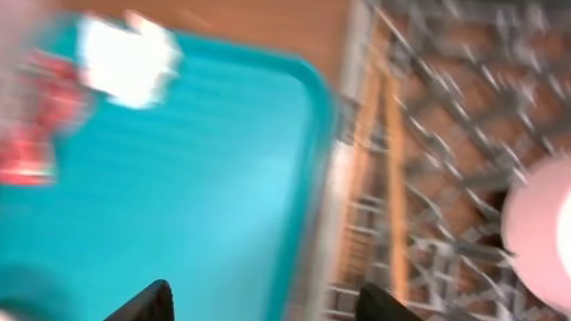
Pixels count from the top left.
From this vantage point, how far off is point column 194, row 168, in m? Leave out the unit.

0.330

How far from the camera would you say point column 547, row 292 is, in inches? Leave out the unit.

9.7

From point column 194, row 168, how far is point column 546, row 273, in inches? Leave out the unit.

11.0

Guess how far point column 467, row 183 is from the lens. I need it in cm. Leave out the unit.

30.0

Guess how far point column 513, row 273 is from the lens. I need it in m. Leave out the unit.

0.286

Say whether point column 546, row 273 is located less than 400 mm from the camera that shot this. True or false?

True.

